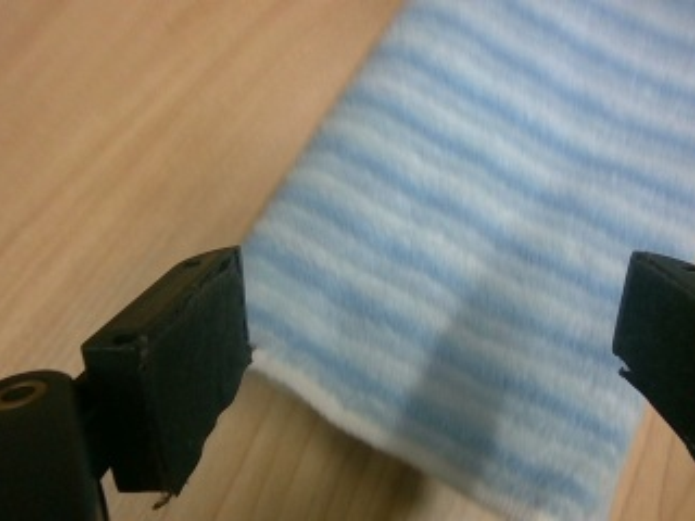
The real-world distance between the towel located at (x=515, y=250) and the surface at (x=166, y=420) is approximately 0.106 m.
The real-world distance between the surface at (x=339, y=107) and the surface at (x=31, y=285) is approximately 0.113 m.
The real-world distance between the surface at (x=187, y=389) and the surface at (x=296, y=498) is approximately 0.082 m.
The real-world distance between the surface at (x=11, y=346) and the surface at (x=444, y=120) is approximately 0.150 m.
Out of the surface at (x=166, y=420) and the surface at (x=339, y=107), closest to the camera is the surface at (x=166, y=420).
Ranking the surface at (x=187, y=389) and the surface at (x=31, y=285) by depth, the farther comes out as the surface at (x=31, y=285).
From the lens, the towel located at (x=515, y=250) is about 0.138 m away.
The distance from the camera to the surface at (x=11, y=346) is 0.153 m.
